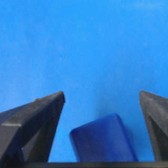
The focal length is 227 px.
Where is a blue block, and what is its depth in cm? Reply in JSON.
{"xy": [103, 140], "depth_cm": 14.9}
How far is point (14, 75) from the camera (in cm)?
21.5
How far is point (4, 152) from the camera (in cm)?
7.8
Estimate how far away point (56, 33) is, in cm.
22.6
